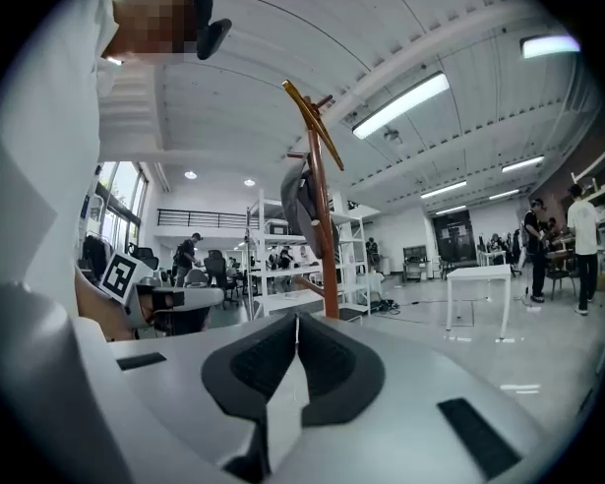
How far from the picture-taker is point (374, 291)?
9.646 feet

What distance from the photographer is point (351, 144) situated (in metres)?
2.16

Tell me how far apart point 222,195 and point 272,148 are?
6403 millimetres

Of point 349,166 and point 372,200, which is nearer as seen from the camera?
point 349,166

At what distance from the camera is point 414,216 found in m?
4.75

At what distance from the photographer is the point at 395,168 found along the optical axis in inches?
106.35

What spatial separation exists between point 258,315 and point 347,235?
239.9 centimetres

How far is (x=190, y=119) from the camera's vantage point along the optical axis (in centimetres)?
131.5

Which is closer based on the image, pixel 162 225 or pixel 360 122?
pixel 360 122

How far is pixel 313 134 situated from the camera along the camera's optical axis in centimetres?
41.3

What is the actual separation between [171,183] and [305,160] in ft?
28.67

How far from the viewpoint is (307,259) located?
18.981 ft

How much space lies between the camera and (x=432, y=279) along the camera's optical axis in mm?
4314

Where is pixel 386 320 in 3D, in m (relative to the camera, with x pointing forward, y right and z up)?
(2.198, 1.431, -1.338)

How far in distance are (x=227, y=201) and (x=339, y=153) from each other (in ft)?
22.63

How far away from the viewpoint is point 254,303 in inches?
76.87

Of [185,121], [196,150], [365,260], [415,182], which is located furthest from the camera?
[415,182]

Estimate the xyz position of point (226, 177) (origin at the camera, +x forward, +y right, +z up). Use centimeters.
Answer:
(587.2, -333.8, 284.9)

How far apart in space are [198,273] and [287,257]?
2169 mm

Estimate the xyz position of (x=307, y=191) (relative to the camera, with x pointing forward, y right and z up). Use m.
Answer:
(0.392, 0.013, 0.137)

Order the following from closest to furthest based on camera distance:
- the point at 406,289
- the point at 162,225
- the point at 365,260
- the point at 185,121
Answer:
the point at 185,121, the point at 365,260, the point at 406,289, the point at 162,225

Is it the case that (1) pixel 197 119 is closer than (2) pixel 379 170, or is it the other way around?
(1) pixel 197 119

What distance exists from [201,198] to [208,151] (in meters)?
6.22
